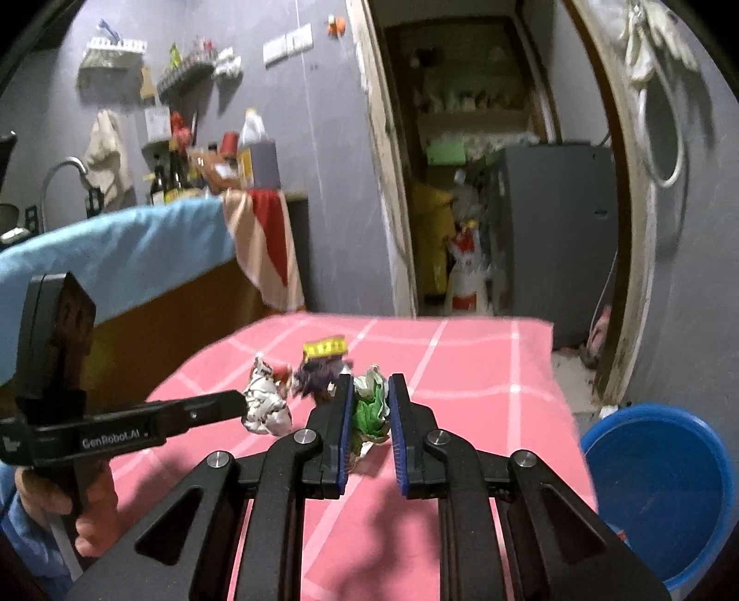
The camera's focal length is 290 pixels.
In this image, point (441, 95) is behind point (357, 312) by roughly 663 mm.
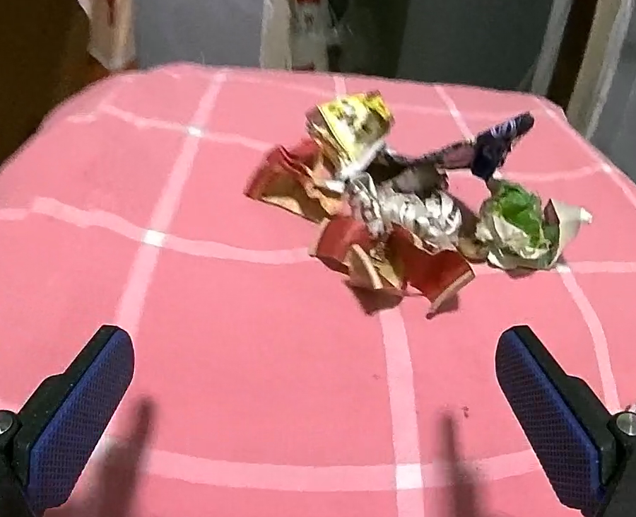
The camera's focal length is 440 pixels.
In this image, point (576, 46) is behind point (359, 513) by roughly 662 mm.
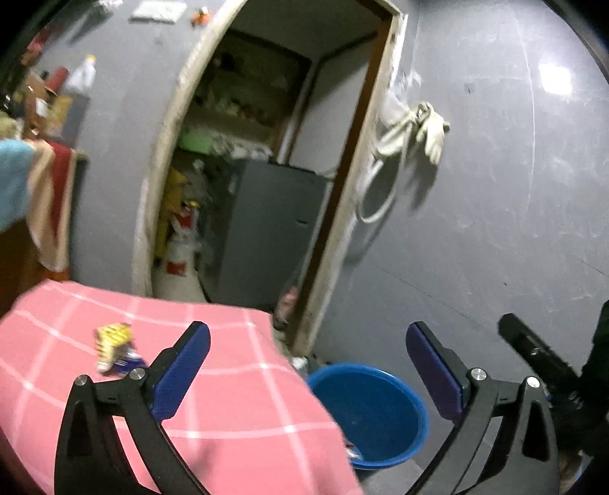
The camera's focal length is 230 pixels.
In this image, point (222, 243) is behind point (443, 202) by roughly 422 mm.
